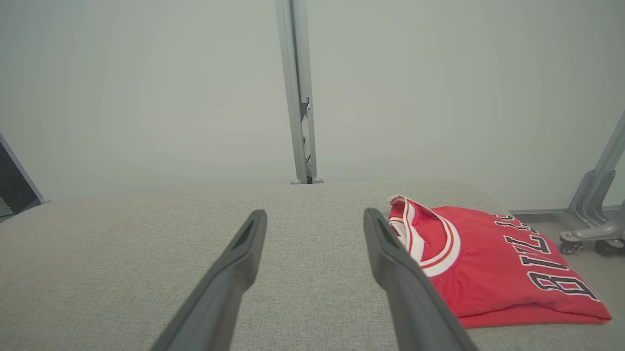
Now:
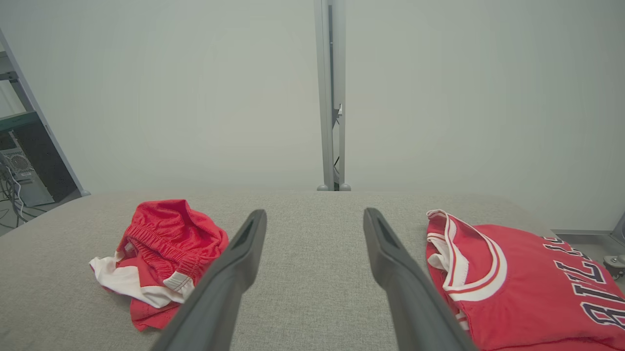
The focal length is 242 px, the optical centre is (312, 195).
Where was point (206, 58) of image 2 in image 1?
[166, 53]
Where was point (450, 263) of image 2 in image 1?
[407, 243]
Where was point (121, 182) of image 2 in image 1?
[84, 187]
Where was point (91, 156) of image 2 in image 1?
[49, 161]
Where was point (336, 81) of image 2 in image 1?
[302, 74]
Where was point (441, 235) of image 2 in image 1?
[401, 218]
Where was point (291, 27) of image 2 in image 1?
[253, 21]
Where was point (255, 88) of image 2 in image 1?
[220, 84]
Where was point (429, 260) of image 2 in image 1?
hidden
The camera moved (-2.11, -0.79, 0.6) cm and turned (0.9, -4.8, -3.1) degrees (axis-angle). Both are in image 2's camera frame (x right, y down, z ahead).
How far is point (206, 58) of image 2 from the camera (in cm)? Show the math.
Match in image 1: (166, 53)
Lens distortion: small
Without the rotation = (166, 53) rotated by (-0.9, 4.8, 3.1) degrees = (201, 57)
Shift in x = 201 − 206 = -5 px, too small to triangulate
Depth ≈ 66.8 cm
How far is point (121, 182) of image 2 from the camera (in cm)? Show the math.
Match in image 1: (84, 187)
Lens distortion: too large to triangulate
Depth ≈ 90.0 cm
